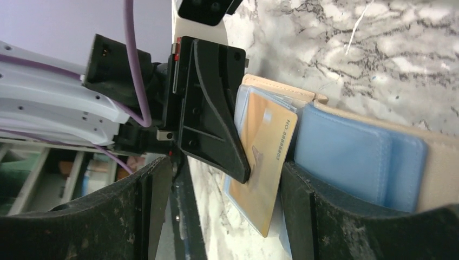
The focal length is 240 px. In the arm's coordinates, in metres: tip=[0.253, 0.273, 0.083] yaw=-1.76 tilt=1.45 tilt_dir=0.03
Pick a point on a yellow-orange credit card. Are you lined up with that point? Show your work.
Yellow-orange credit card: at (270, 120)
Going straight down, the gripper lands at: (308, 174)
Offset right in the image ≈ 0.022 m, ignoring height (the point only appears left of the landing spot because of the viewpoint)
Offset up in the image ≈ 0.024 m
Image right, in the arm's axes = (cos(yaw), sin(yaw)) = (cos(-1.76), sin(-1.76)) = (-0.188, -0.982)
Image up, in the arm's axes = (-sin(yaw), cos(yaw)) = (0.982, -0.188)
Move = offset right × image right + offset up × image up = 0.022 × (-0.188, -0.982) + 0.024 × (0.982, -0.188) = (0.019, -0.026) m
New position = tip + move = (0.253, 0.273) + (0.019, -0.026) = (0.272, 0.247) m
Length of the move = √(0.019² + (-0.026)²) = 0.032 m
Lined up (within 0.02 m)? 0.032 ≥ 0.02, so no
